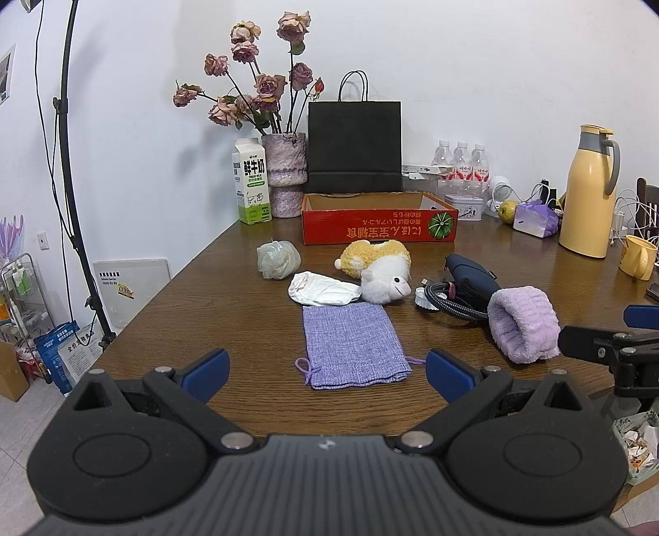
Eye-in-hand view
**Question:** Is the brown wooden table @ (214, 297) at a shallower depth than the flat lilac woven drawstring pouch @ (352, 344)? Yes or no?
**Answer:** No.

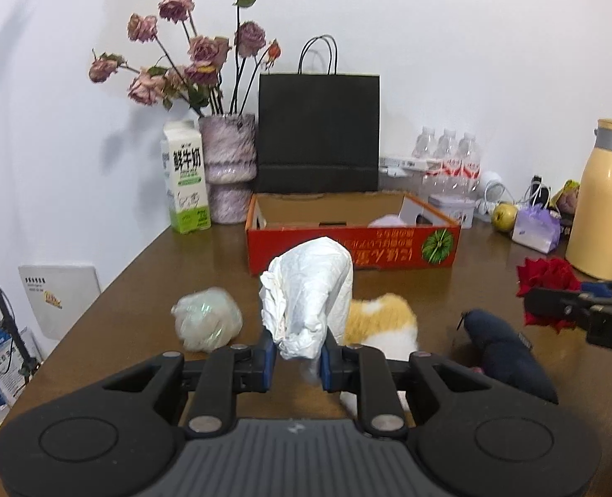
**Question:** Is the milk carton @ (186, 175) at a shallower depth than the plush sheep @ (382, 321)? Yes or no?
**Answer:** No.

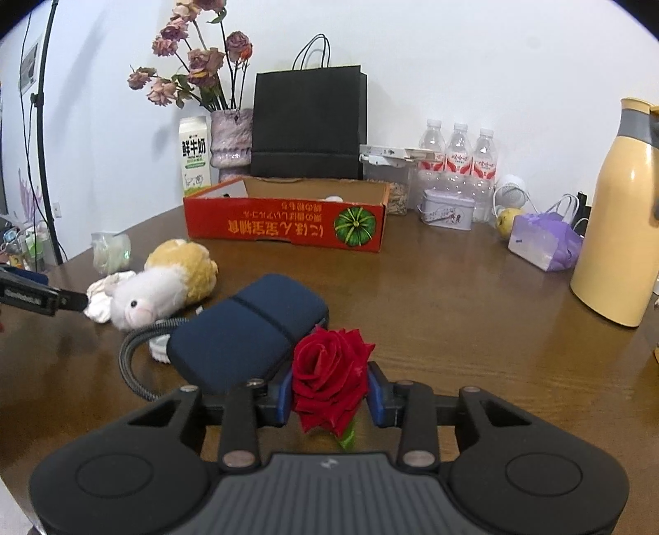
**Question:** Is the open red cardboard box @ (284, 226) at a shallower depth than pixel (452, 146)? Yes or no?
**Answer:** Yes.

